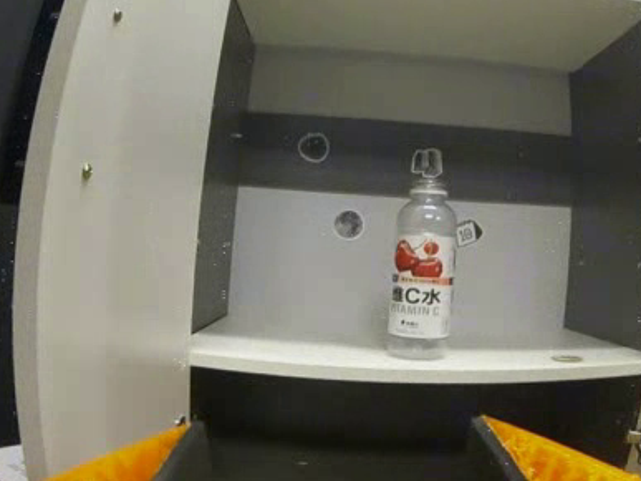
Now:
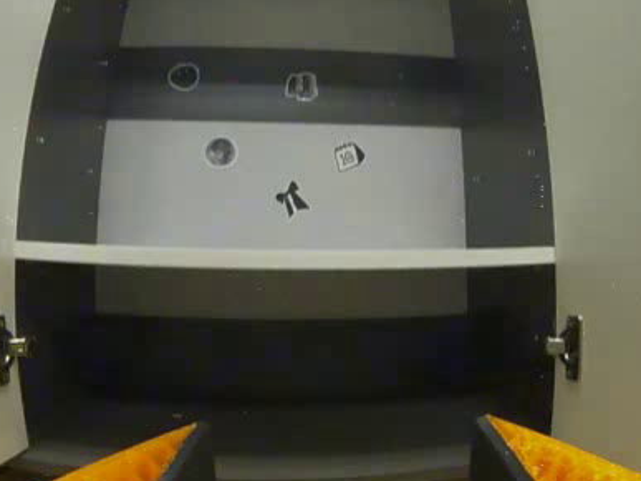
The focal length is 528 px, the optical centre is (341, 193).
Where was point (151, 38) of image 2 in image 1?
[279, 104]
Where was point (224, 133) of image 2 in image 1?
[351, 206]
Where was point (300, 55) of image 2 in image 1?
[425, 129]
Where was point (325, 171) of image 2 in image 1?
[445, 248]
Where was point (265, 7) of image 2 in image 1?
[393, 78]
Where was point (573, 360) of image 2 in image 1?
out of view
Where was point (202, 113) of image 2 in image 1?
[331, 185]
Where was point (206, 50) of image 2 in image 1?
[335, 121]
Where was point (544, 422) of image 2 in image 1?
out of view
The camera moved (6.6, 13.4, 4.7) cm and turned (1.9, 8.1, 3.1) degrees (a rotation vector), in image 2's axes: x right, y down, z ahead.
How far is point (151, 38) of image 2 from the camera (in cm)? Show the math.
Match in image 1: (279, 104)
Lens distortion: too large to triangulate
Estimated depth ~ 67.5 cm
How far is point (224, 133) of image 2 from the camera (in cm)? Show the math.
Match in image 1: (351, 206)
Lens distortion: too large to triangulate
Estimated depth ~ 66.9 cm
